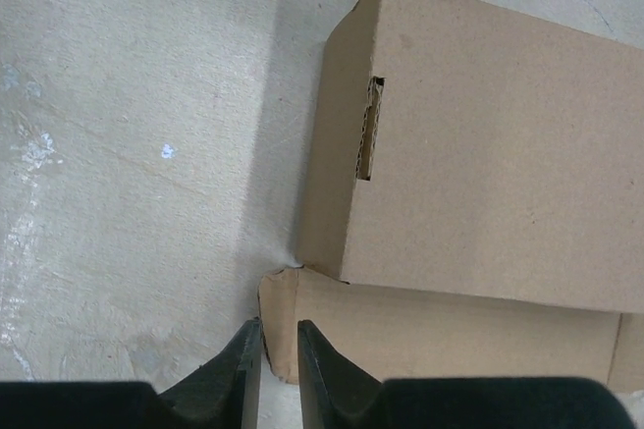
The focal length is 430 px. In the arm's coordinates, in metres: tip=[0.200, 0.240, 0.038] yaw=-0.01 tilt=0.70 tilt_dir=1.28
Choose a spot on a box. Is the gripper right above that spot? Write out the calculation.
Box: pixel (502, 171)
Spot straight below the gripper: (260, 320)
Error right in the image ≈ 0.067 m
Error up in the image ≈ 0.059 m
Image right, in the arm's axes = (cos(yaw), sin(yaw)) = (cos(-0.01), sin(-0.01)) = (1.000, -0.010)
Image up, in the arm's axes = (-sin(yaw), cos(yaw)) = (0.010, 1.000)
Move = error right · image right + error up · image up = 0.067 · (1.000, -0.010) + 0.059 · (0.010, 1.000) = (0.068, 0.058) m
Goal = tip + move = (0.200, 0.240) + (0.068, 0.058) = (0.268, 0.298) m
Length of the move = √(0.068² + 0.058²) = 0.089 m
Lined up (within 0.02 m)? 0.089 ≥ 0.02, so no
